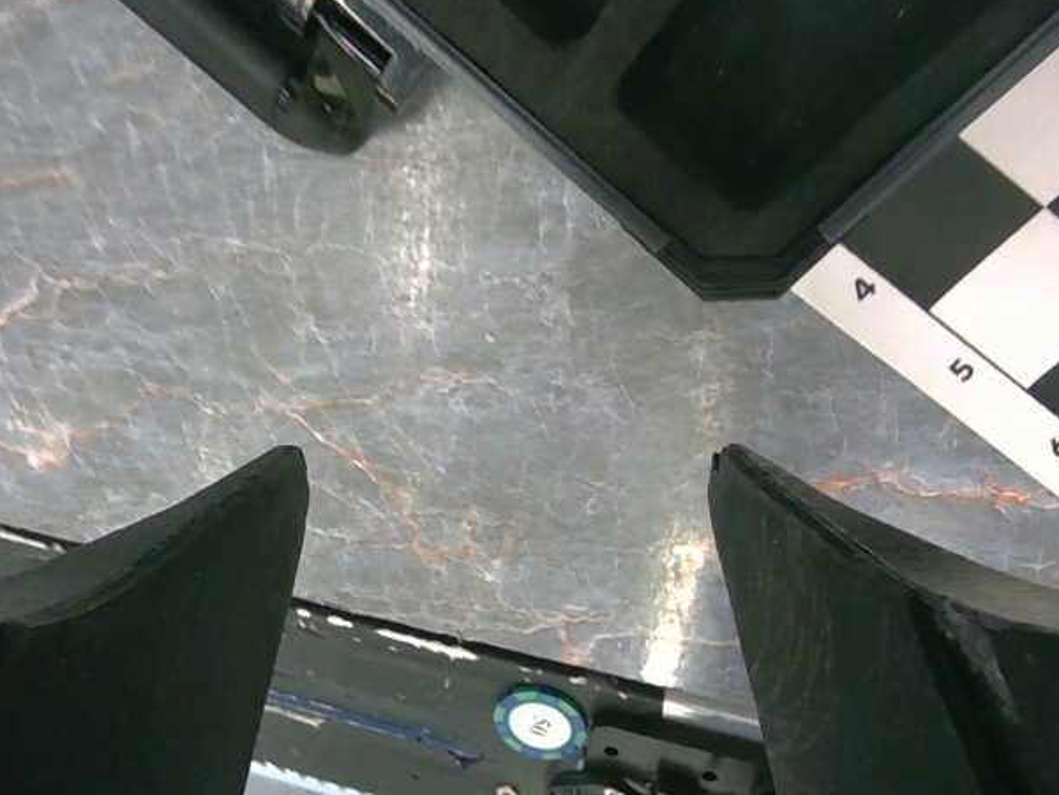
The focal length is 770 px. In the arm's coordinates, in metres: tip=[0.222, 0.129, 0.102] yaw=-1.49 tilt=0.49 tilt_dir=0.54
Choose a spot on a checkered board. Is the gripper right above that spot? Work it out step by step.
Checkered board: pixel (1045, 278)
Going straight down, the gripper lands at: (583, 293)
Error right in the picture ~ 0.124 m
Error up in the picture ~ 0.015 m
Picture right, in the arm's axes = (cos(yaw), sin(yaw)) = (cos(-1.49), sin(-1.49)) = (0.081, -0.997)
Picture up, in the arm's axes = (-sin(yaw), cos(yaw)) = (0.997, 0.081)
Move = error right * picture right + error up * picture up = 0.124 * (0.081, -0.997) + 0.015 * (0.997, 0.081) = (0.025, -0.122) m
Target = tip + move = (0.222, 0.129) + (0.025, -0.122) = (0.247, 0.007) m
Distance to move = sqrt(0.025**2 + (-0.122)**2) = 0.125 m
Lined up (within 0.02 m)? 0.125 >= 0.02, so no
